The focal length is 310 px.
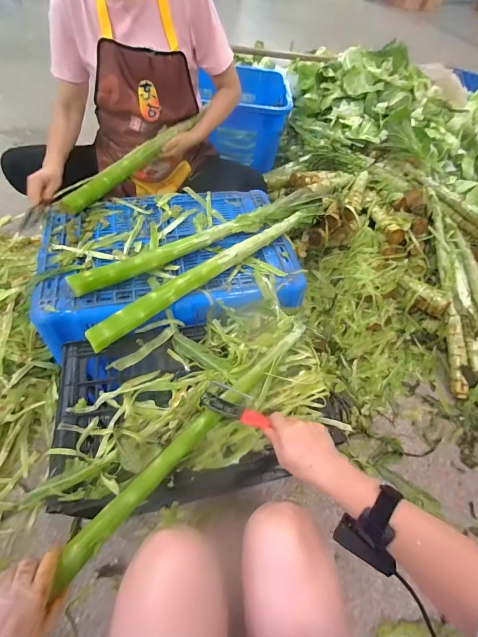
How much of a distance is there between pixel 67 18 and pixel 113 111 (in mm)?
198

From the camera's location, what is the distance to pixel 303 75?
5.285 ft

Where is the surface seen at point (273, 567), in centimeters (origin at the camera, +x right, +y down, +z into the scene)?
(4.2, 30.5, 37.8)

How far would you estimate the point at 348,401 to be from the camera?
0.745m

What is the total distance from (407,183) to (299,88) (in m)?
0.951

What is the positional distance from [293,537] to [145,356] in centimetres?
38.7

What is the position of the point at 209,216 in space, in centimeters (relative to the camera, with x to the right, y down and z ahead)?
(-7.8, -26.7, 80.9)

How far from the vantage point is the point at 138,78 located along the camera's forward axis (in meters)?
0.807

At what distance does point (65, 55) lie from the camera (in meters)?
0.790

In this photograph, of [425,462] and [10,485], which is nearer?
[10,485]

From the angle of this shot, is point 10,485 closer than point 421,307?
Yes

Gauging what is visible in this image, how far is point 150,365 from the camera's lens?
1.961 feet

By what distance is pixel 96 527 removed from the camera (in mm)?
403

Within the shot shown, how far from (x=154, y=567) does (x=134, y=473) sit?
139 millimetres

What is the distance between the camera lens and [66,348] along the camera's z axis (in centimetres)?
59.1

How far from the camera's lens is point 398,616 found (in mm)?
645

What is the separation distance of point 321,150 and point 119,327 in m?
1.232

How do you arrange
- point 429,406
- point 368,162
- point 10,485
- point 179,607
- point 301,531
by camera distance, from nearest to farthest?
point 179,607
point 301,531
point 10,485
point 429,406
point 368,162

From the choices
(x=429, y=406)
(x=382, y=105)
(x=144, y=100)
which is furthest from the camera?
(x=382, y=105)

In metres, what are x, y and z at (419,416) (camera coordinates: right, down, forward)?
(0.535, 0.292, 0.915)

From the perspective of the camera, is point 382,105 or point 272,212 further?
point 382,105

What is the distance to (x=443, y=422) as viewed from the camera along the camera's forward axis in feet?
3.010

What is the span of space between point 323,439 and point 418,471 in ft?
1.959
